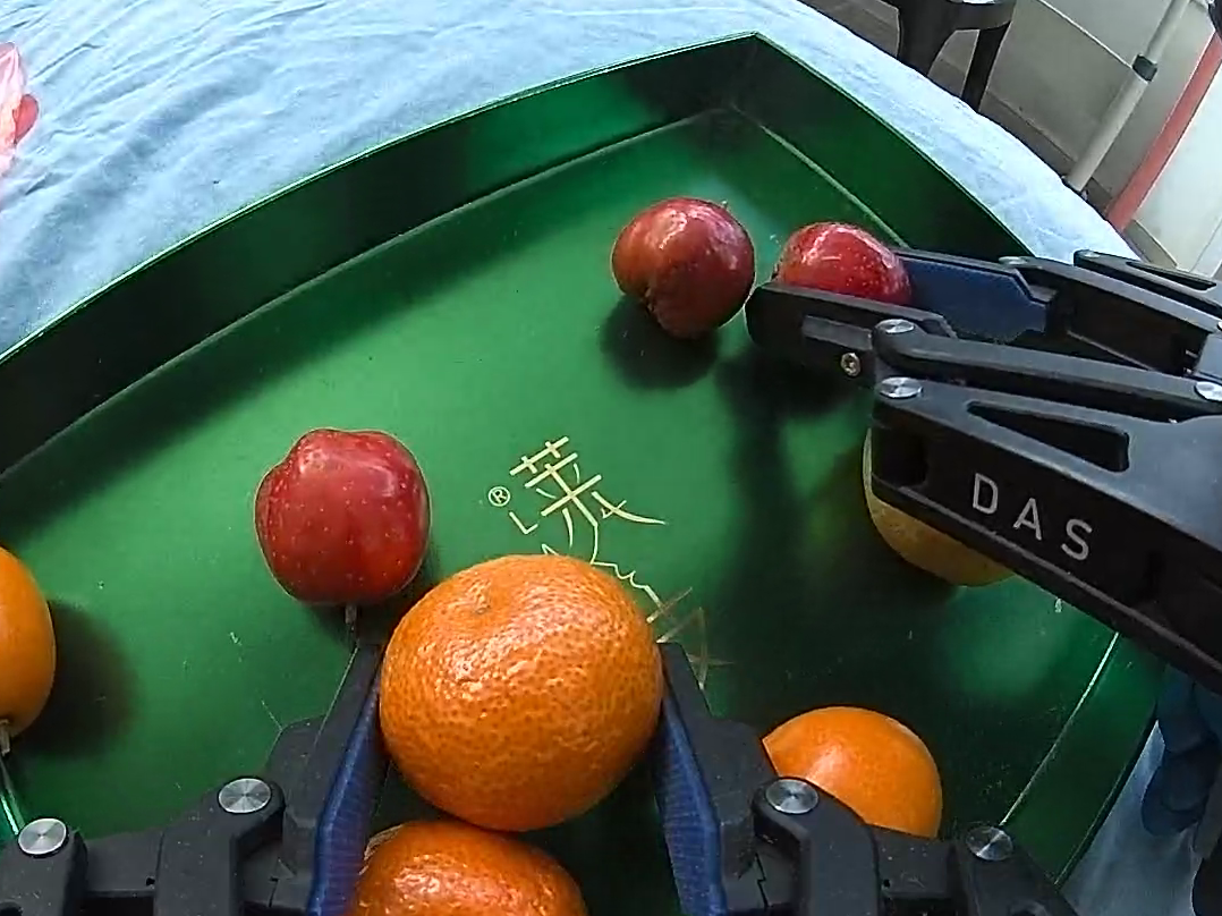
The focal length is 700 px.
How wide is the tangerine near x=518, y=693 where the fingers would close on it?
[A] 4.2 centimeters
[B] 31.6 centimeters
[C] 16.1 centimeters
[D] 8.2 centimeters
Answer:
A
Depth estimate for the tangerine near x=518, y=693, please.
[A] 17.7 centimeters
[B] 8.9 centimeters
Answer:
B
